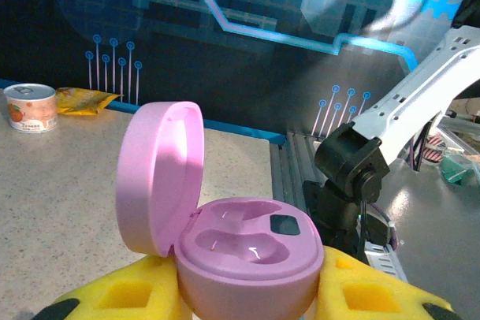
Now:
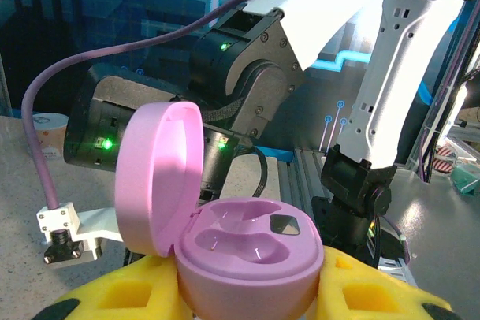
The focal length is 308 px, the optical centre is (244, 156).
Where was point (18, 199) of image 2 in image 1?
out of view
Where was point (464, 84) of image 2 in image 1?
hidden
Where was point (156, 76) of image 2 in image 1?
[147, 50]
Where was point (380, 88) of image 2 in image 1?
moved
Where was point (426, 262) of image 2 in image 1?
[413, 249]
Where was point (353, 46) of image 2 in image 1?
[352, 29]
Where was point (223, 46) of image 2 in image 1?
moved
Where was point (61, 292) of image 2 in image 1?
[45, 269]
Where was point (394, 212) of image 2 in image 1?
[383, 199]
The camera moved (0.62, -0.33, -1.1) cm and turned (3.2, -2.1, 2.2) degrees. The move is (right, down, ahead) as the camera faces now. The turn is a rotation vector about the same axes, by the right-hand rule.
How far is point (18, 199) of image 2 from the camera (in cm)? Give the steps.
In image 1: out of view, so can't triangulate
Depth by eye ≈ 45.1 cm
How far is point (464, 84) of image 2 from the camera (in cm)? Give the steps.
In image 1: hidden, so can't triangulate
Depth by eye ≈ 64.5 cm
